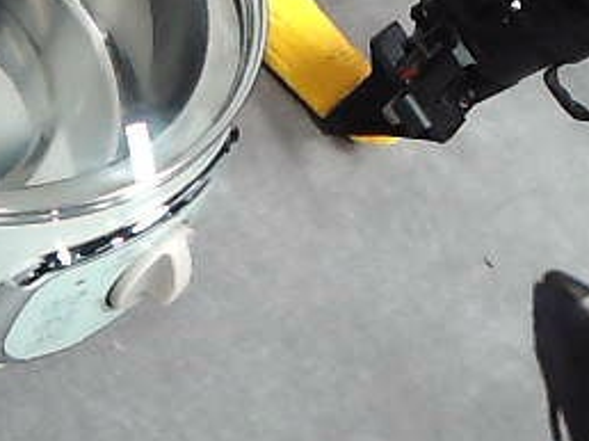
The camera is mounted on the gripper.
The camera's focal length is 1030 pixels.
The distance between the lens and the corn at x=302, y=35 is five hundred fifty-one millimetres.
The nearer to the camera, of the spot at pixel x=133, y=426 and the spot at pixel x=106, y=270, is the spot at pixel x=106, y=270.
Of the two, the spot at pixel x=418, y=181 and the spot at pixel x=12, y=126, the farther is the spot at pixel x=418, y=181.
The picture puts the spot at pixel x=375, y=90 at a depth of five hundred twenty-nine millimetres.
